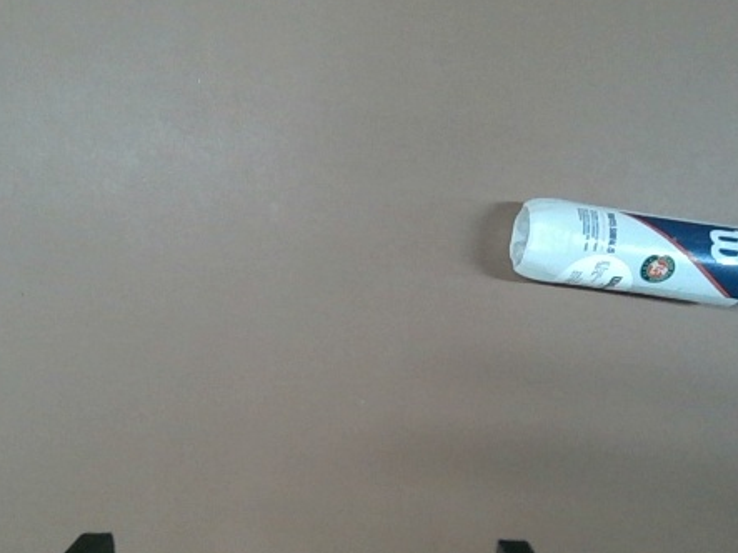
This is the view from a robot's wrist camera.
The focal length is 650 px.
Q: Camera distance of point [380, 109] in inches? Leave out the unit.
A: 25.0
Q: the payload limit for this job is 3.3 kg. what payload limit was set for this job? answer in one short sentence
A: the payload limit is 3.3 kg.
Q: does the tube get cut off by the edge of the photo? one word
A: yes
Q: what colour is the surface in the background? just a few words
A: dull greyish brown
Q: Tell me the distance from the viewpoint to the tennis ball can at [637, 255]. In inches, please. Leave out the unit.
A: 22.9
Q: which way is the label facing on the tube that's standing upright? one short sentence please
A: the tube isn't standing upright, it's lying on its side with its label facing the camera.
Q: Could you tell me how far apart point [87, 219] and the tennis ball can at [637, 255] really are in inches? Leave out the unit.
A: 20.3
